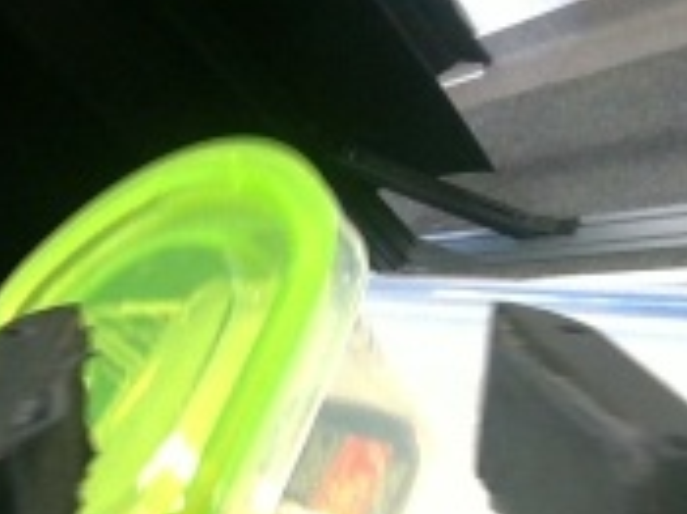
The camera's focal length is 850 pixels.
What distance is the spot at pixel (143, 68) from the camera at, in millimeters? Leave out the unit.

1181

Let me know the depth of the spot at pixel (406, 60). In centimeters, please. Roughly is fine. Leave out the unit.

121

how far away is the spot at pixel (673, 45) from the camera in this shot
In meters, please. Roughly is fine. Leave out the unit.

1.56

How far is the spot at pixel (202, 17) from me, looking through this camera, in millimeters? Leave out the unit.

1189

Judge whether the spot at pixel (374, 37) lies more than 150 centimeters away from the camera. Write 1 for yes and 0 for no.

0

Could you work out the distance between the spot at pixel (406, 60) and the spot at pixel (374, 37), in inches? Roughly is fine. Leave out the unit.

2

